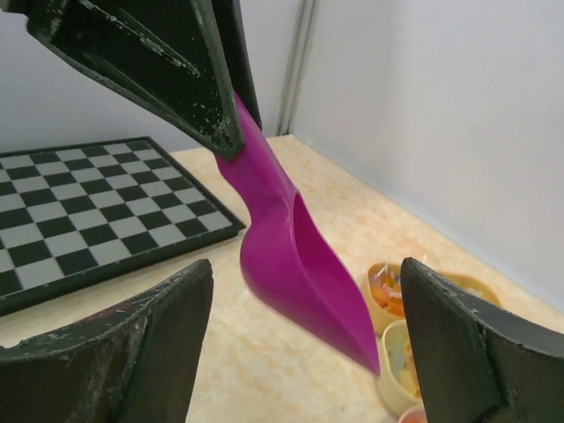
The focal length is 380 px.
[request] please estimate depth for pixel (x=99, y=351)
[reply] 7.3 cm from the camera.
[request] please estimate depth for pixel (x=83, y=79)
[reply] 63.2 cm from the camera.
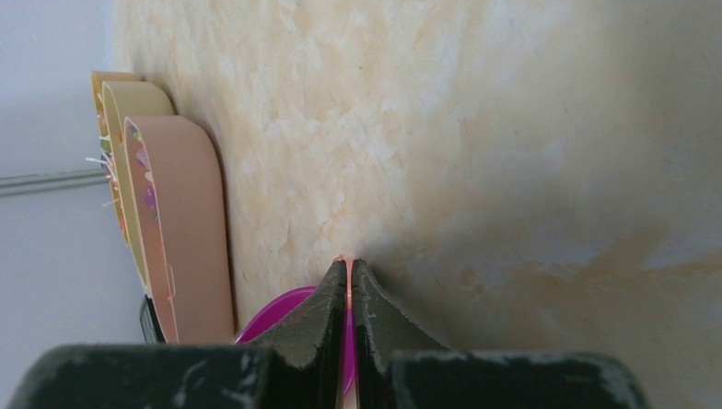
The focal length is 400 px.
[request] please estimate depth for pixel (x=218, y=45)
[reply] 23.0 cm from the camera.
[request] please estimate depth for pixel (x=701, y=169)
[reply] 6.5 cm from the camera.
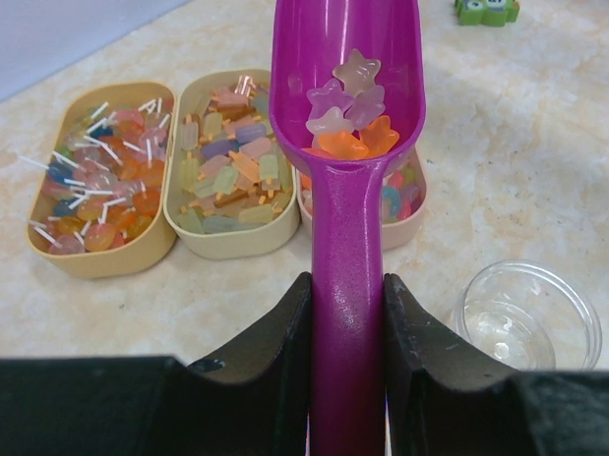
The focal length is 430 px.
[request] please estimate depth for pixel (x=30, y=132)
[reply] 45.9 cm from the camera.
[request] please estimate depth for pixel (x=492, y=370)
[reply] 7.1 cm from the camera.
